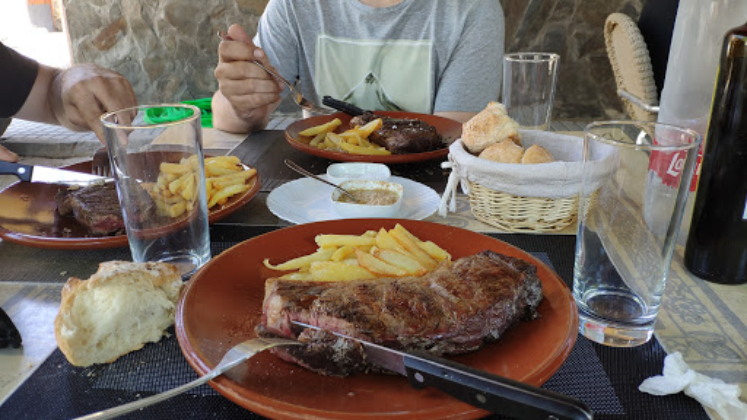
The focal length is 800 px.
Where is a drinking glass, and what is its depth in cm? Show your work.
Position in the image: (629, 226)
Opposite edges: (609, 343), (647, 124)
Size in the image = sqrt((647 - 609)^2 + (343 - 124)^2) = 222 px
Real size: about 16.4 cm
Distance from the camera = focal length * real size / size in the image = 800 * 16.4 / 222 = 59.1 cm
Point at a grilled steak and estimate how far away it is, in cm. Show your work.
Position in the image: (403, 312)
Opposite edges: (257, 330), (540, 292)
Size in the image = sqrt((540 - 257)^2 + (330 - 292)^2) = 286 px
Real size: about 19.3 cm
Distance from the camera = focal length * real size / size in the image = 800 * 19.3 / 286 = 54.0 cm
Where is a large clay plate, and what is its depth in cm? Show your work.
Position in the image: (432, 120)
Opposite edges: (286, 137), (460, 136)
Size in the image = sqrt((460 - 286)^2 + (137 - 136)^2) = 174 px
Real size: about 24.3 cm
Distance from the camera = focal length * real size / size in the image = 800 * 24.3 / 174 = 111.7 cm
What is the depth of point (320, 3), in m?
1.39
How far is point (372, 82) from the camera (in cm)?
141.6
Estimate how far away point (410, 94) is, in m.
1.41
